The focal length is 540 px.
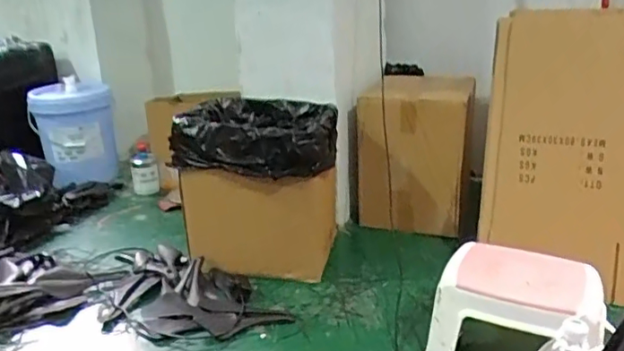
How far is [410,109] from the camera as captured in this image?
5.337 ft

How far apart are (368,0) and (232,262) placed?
93.1 centimetres

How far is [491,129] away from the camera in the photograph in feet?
4.675

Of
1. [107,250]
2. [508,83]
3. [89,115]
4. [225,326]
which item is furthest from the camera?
[89,115]

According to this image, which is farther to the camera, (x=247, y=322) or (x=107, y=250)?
(x=107, y=250)

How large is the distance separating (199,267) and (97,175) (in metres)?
0.781

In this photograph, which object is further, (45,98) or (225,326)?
(45,98)

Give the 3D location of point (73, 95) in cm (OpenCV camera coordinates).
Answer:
(-76.1, -25.7, 173.8)

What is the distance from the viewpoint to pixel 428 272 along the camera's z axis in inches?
54.44

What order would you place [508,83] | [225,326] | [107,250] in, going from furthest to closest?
[107,250] > [508,83] > [225,326]

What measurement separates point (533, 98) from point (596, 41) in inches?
7.70

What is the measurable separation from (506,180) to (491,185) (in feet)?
0.127

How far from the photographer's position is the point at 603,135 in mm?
1321

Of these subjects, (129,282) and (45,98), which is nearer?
(129,282)

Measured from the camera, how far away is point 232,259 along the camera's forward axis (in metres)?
1.506

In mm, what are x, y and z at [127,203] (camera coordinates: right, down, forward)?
(-645, 99, 1901)

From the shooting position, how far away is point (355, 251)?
158.1 cm

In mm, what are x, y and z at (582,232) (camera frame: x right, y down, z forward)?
(657, 138, 1321)

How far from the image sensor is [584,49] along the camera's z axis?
1.338m

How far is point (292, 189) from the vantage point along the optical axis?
1381mm

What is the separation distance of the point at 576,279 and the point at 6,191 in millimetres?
1512

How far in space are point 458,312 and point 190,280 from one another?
67.6 cm

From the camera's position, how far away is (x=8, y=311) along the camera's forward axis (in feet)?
4.098
